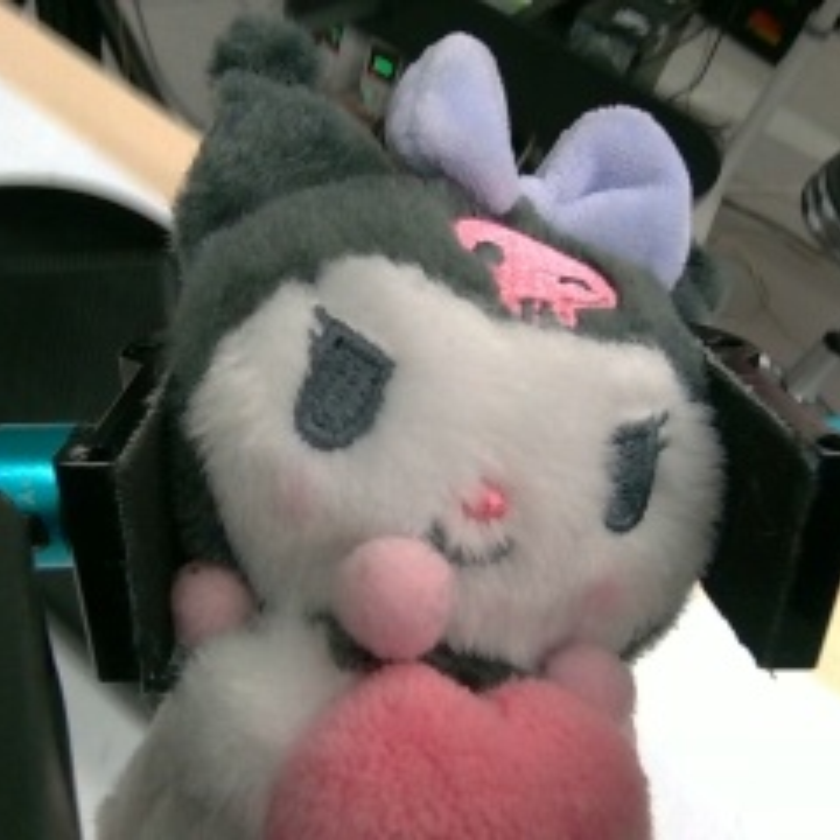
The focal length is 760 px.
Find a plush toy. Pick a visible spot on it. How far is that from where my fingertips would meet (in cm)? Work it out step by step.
Where the fingertips would meet: pixel (430, 463), depth ≈ 11.2 cm
Plush toy: pixel (435, 411), depth ≈ 7.5 cm
Ahead = object depth - fingertip depth = 7.5 - 11.2 = -3.7 cm
Right of the fingertips ≈ -0.2 cm
Down from the fingertips ≈ -0.7 cm
Straight-line distance = sqrt(ahead^2 + right^2 + down^2) = sqrt((-3.7)^2 + (-0.2)^2 + (-0.7)^2) = 3.8 cm
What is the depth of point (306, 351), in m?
0.079
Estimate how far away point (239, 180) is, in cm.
9.6
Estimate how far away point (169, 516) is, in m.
0.086
